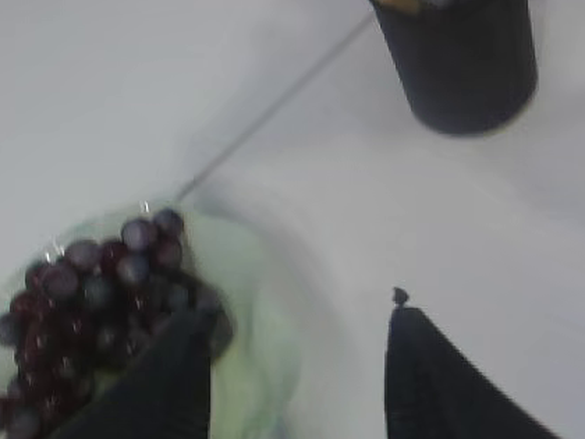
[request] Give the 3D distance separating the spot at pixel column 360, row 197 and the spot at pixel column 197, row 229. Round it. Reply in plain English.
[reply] Just about 4 inches.
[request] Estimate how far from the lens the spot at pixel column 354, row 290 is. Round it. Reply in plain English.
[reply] Maybe 16 inches.
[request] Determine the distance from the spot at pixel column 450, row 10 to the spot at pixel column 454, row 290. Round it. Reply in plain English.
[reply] Looks like 6 inches.
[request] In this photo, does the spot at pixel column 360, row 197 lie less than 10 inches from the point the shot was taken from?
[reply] No
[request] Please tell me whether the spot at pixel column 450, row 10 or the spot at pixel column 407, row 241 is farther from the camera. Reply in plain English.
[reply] The spot at pixel column 407, row 241 is further.
